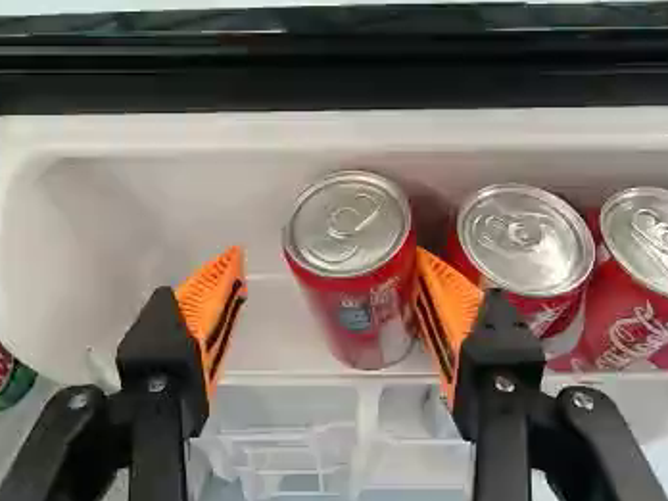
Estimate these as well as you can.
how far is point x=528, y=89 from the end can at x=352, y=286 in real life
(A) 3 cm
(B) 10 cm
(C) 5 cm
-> (B)
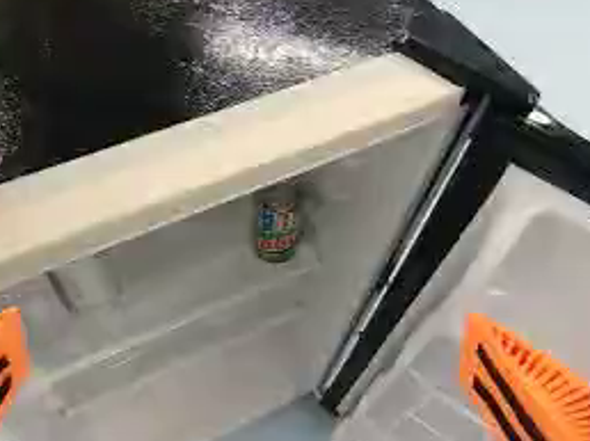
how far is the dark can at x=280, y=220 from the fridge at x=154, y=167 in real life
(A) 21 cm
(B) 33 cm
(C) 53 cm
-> (B)
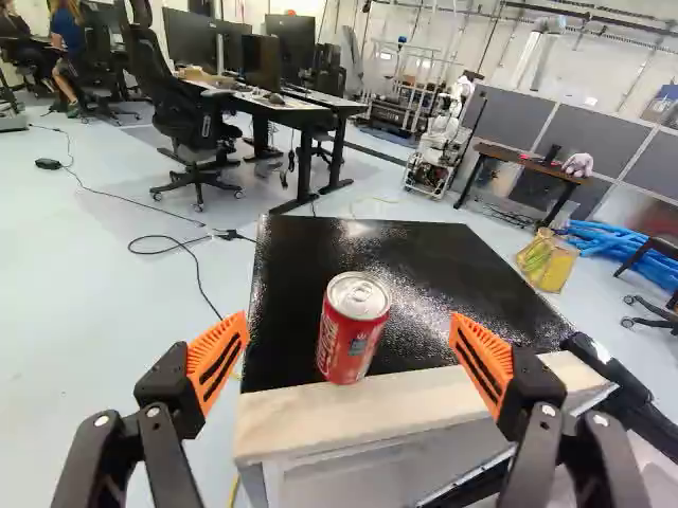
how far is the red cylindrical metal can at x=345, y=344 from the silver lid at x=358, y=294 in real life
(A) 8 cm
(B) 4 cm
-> (B)
